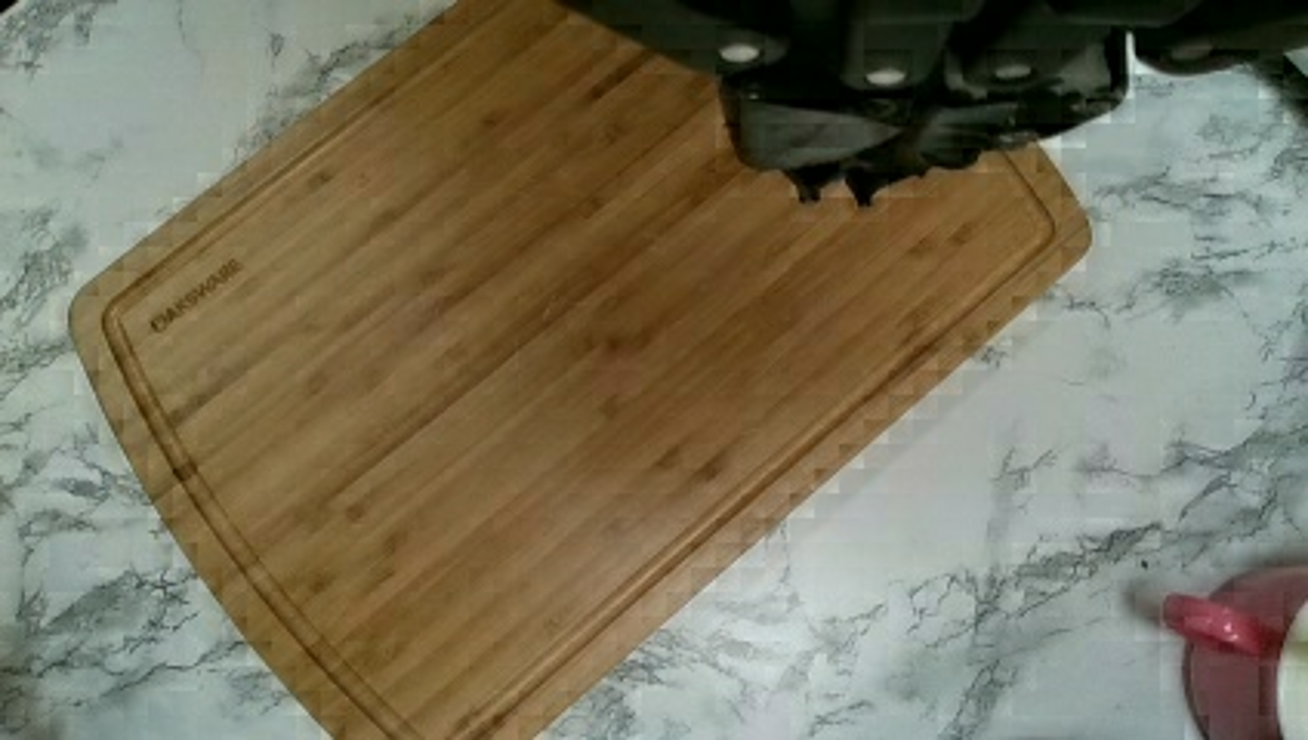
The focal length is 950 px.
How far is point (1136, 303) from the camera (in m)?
0.450
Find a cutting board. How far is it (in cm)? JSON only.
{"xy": [510, 417], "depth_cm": 43.0}
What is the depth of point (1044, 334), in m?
0.448
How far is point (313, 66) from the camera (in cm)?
48.8
